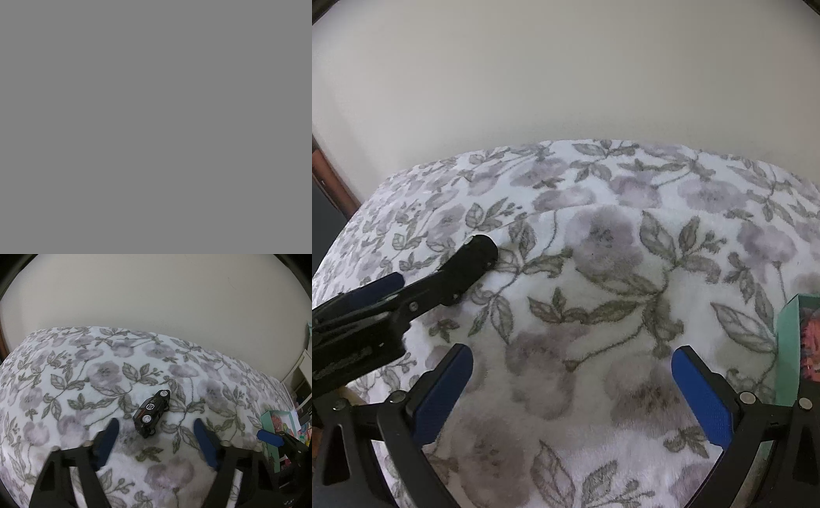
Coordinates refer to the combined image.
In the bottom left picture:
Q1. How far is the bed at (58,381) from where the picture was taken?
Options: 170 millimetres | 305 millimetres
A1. 170 millimetres

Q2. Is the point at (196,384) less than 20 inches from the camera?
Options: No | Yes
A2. Yes

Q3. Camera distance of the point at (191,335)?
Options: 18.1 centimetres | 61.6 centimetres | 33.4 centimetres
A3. 33.4 centimetres

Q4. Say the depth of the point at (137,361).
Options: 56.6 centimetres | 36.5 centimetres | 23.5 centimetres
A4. 23.5 centimetres

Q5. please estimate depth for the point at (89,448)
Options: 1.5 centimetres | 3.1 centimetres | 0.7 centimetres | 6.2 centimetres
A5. 6.2 centimetres

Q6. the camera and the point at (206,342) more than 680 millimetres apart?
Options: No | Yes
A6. No

